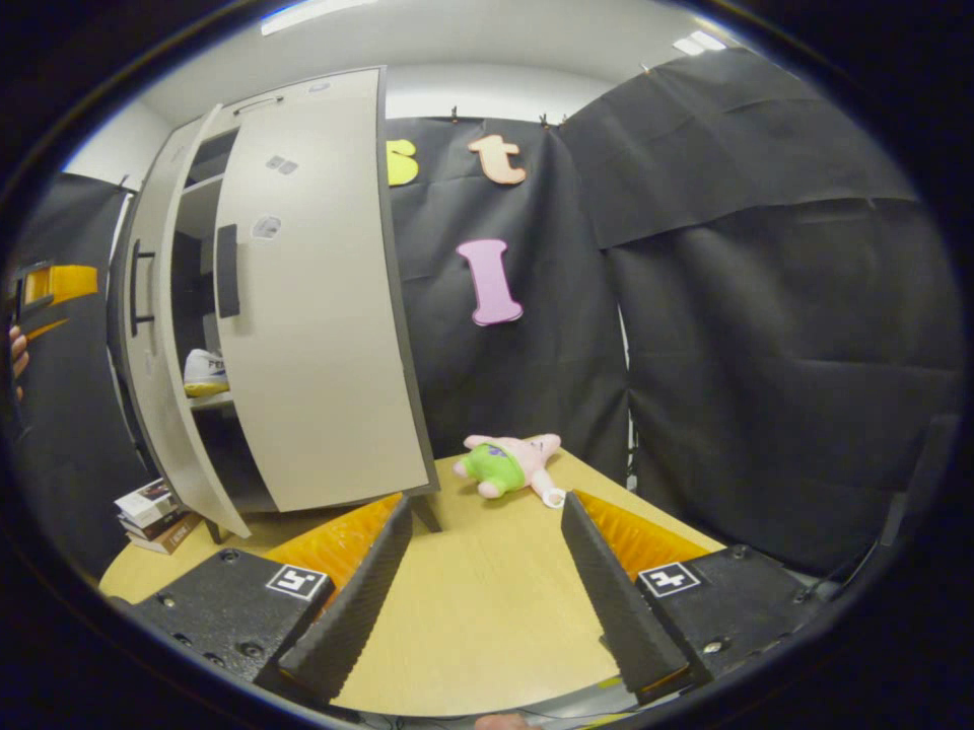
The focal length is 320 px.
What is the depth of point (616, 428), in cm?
113.3
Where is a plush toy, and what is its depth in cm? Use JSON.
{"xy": [504, 462], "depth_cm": 65.0}
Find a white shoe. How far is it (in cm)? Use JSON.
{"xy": [203, 368], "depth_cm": 36.0}
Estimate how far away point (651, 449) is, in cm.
104.8
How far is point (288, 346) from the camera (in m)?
0.384
